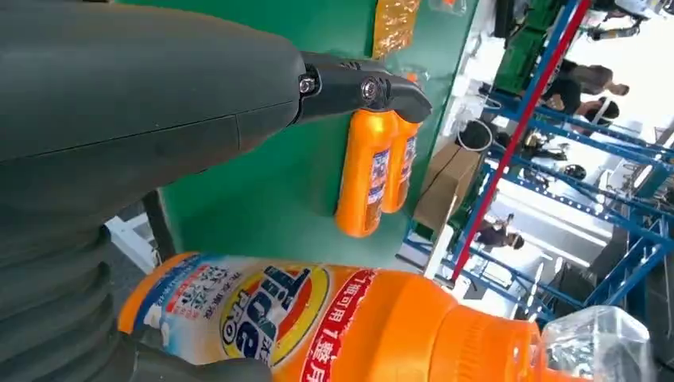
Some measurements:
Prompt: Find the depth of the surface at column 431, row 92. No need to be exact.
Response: 78 centimetres.

